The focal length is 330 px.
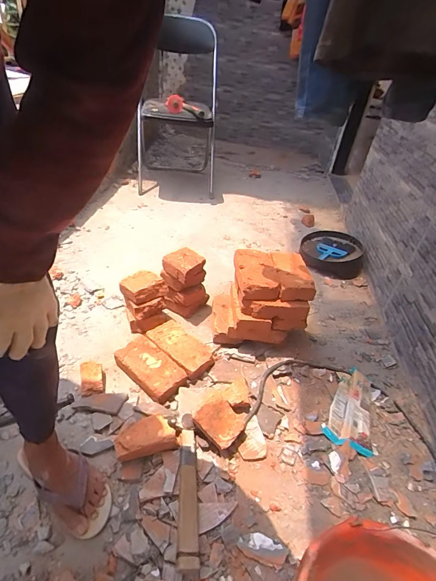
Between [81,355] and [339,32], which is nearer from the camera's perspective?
[339,32]

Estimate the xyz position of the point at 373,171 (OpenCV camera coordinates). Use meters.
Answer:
(0.722, -0.557, 1.549)

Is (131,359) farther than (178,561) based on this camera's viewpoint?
Yes

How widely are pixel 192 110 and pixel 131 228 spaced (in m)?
0.687

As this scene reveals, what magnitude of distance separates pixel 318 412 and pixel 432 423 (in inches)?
10.95

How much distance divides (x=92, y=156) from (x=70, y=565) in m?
0.692

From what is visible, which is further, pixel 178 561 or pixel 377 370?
pixel 377 370

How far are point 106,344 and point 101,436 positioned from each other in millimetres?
305

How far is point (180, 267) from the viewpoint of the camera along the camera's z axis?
3.340 feet

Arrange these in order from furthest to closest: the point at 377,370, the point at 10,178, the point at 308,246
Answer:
the point at 308,246 → the point at 377,370 → the point at 10,178

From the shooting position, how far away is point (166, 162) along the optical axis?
2.365 meters

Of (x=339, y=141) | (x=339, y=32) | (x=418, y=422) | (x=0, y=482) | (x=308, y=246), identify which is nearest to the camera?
(x=339, y=32)

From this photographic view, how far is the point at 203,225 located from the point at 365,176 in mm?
831

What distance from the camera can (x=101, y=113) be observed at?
293 millimetres

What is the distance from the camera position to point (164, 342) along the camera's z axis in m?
0.976

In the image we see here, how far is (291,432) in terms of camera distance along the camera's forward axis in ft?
2.739

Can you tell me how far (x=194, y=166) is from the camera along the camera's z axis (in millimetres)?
2383

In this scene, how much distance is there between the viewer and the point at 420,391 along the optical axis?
0.927 meters

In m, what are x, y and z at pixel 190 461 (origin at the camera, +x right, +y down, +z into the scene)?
(-0.060, 0.369, 0.719)

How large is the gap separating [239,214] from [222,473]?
1.412m

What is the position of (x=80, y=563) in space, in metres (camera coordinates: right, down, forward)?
(-0.246, 0.489, 0.596)

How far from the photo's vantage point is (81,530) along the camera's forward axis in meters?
0.627

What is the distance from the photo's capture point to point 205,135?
2604 millimetres
